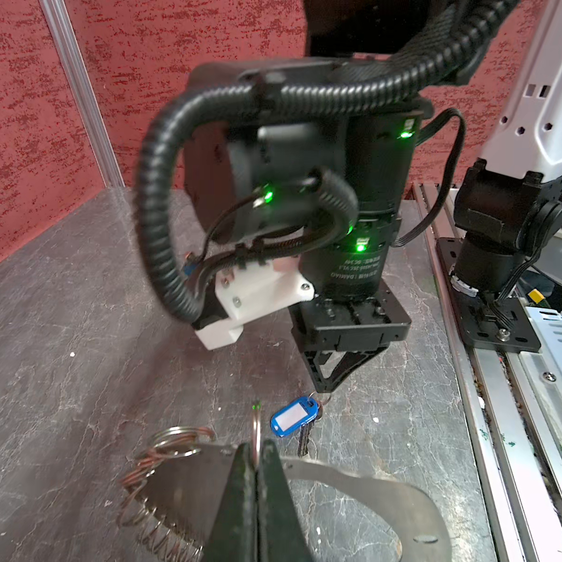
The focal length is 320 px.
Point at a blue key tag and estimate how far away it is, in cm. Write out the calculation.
Location: (301, 410)
Endpoints: (272, 430), (316, 401)
Size in pixels = sqrt((316 - 272)^2 + (430 - 401)^2) = 53 px
Real size: about 5.0 cm
Depth = focal length * real size / size in pixels = 320 * 5.0 / 53 = 30.2 cm
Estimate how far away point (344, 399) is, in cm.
30.8
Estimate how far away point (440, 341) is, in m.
0.351
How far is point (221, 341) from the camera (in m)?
0.229
